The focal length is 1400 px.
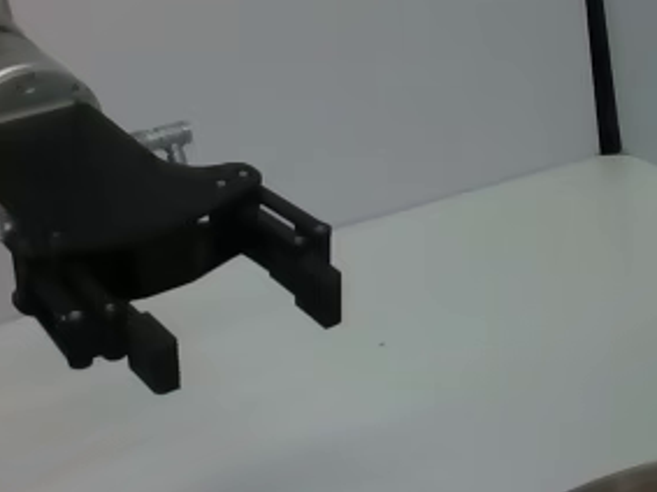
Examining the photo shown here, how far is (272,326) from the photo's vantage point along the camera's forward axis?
86.2 centimetres

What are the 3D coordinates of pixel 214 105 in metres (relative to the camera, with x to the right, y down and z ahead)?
(-0.075, -0.094, 0.949)

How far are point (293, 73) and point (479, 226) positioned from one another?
165mm

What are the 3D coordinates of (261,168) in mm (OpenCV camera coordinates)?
(-46, -54, 975)

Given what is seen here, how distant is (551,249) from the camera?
2.966 feet

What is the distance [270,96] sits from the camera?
37.83 inches

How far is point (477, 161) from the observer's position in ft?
3.386

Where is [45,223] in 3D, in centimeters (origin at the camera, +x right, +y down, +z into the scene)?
(-9.1, -0.7, 46.9)

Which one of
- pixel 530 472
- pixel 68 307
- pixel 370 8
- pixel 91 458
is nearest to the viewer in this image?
pixel 68 307

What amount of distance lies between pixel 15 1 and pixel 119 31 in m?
0.065

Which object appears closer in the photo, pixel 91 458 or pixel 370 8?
pixel 91 458

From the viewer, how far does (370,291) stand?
2.913ft

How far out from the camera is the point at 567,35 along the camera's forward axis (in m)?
1.028

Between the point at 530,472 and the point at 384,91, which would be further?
the point at 384,91

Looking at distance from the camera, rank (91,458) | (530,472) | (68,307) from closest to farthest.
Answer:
(68,307) → (530,472) → (91,458)

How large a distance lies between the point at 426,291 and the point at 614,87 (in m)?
0.278

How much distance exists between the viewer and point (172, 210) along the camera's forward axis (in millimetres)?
478

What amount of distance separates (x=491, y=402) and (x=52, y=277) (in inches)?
12.30

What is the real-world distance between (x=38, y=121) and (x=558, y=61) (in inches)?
23.86

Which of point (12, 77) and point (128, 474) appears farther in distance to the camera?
point (128, 474)

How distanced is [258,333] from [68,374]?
0.112 meters

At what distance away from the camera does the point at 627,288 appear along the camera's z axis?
82.4 cm

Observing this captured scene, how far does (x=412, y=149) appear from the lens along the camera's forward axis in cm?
101.1
